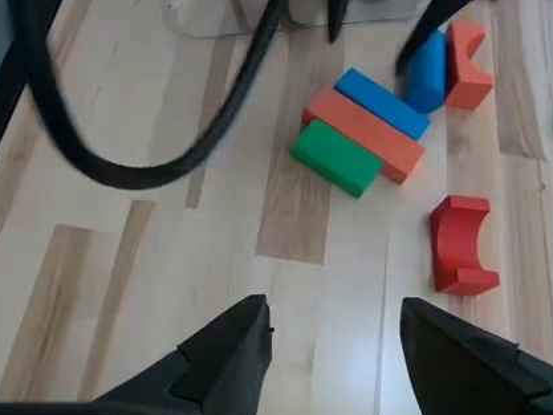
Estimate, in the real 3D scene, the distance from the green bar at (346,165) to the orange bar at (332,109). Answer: The distance from the green bar at (346,165) to the orange bar at (332,109) is 1.8in.
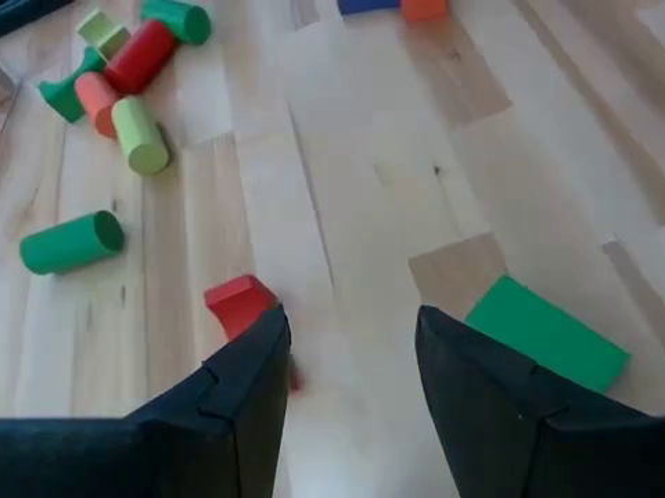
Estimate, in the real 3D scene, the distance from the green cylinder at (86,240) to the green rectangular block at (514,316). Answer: The distance from the green cylinder at (86,240) to the green rectangular block at (514,316) is 10.2in.
